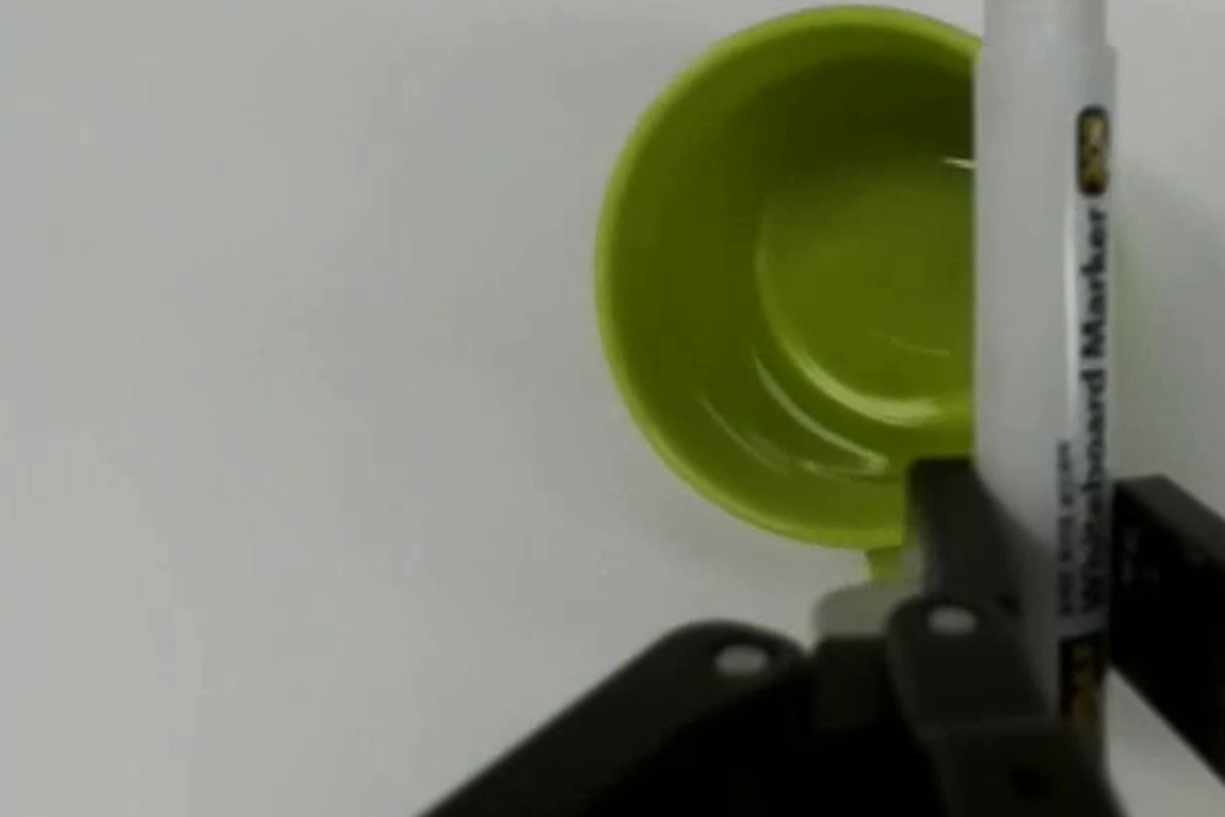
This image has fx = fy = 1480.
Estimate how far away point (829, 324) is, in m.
0.317
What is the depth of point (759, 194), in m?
0.308
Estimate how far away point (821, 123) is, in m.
0.297
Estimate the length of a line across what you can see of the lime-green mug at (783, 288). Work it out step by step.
Real size ≈ 9.0 cm
Edges: (780, 532), (788, 17)
Size in the image = √((788 - 780)² + (532 - 17)²) = 515 px
